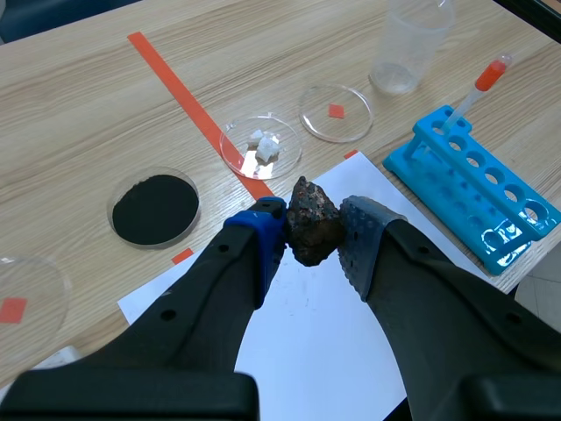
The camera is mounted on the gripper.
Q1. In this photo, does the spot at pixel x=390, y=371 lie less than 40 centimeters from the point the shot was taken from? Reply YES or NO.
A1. YES

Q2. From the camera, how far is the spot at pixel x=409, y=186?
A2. 37.2 centimeters

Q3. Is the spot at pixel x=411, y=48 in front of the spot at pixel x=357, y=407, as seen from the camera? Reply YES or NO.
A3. NO

